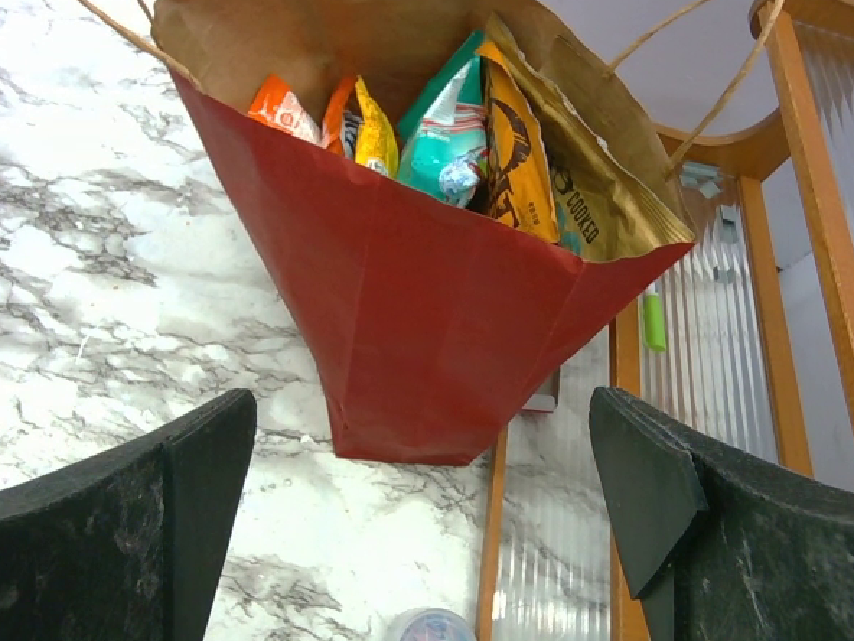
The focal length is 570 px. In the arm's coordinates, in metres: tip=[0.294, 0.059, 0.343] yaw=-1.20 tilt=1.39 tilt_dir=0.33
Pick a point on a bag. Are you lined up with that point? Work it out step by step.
Bag: at (434, 314)
Spot straight below the gripper: (335, 559)
Offset right in the image ≈ 0.034 m
Offset up in the image ≈ 0.109 m
Image right, in the arm's axes = (cos(yaw), sin(yaw)) = (cos(-1.20), sin(-1.20)) = (0.362, -0.932)
Image up, in the arm's axes = (-sin(yaw), cos(yaw)) = (0.932, 0.362)
Move = offset right · image right + offset up · image up = 0.034 · (0.362, -0.932) + 0.109 · (0.932, 0.362) = (0.114, 0.008) m
New position = tip + move = (0.294, 0.059) + (0.114, 0.008) = (0.408, 0.067) m
Length of the move = √(0.114² + 0.008²) = 0.114 m
Lined up (within 0.02 m)? 0.114 ≥ 0.02, so no
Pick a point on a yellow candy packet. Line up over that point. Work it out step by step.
Yellow candy packet: at (377, 145)
Spot straight below the gripper: (335, 559)
Offset right in the image ≈ -0.003 m
Offset up in the image ≈ 0.257 m
Image right, in the arm's axes = (cos(yaw), sin(yaw)) = (cos(-1.20), sin(-1.20)) = (0.362, -0.932)
Image up, in the arm's axes = (-sin(yaw), cos(yaw)) = (0.932, 0.362)
Move = offset right · image right + offset up · image up = -0.003 · (0.362, -0.932) + 0.257 · (0.932, 0.362) = (0.238, 0.096) m
New position = tip + move = (0.294, 0.059) + (0.238, 0.096) = (0.532, 0.155) m
Length of the move = √(0.238² + 0.096²) = 0.257 m
Lined up before the move (within 0.02 m)? 0.257 ≥ 0.02, so no
